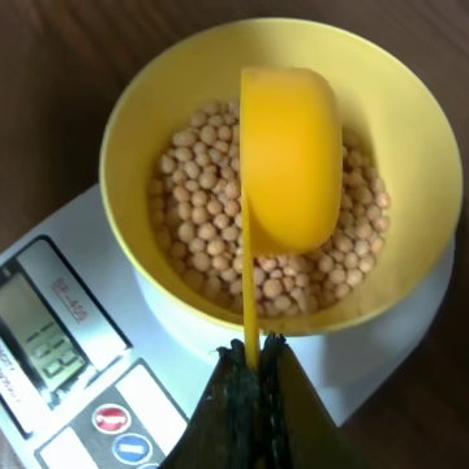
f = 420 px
Input: Estimate depth: the display located at (56, 360). (Unit: mm) Number only.
Output: 176
Input: What width must the gripper clear to close on the display located at (56, 360) in mm? Number only.
Output: 18
Input: Which has the lower depth value, the scale located at (87, 362) or the yellow scoop located at (291, 125)?
Output: yellow scoop
Input: How far is the small pale yellow bowl located at (388, 108) from where the picture was taken in mm? Number only.
Output: 157
